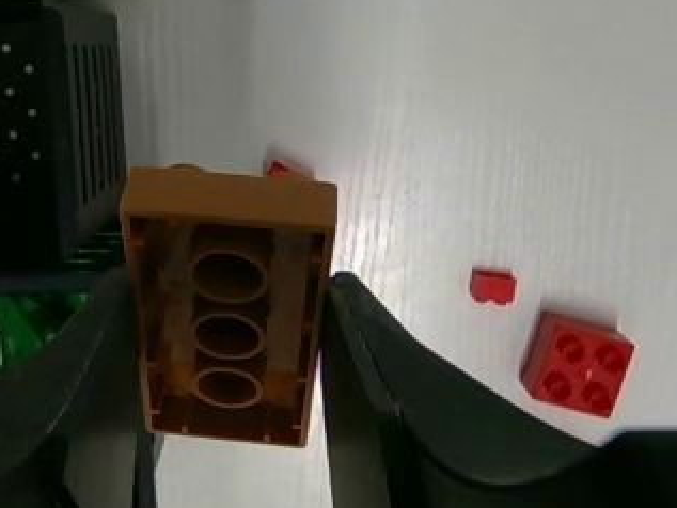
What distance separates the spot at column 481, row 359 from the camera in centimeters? around 35.6 cm
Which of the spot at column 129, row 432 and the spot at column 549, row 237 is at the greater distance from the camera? the spot at column 549, row 237
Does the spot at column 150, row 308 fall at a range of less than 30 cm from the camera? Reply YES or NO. YES
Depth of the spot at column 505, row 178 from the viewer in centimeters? around 33.8 cm
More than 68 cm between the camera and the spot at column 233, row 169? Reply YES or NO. NO
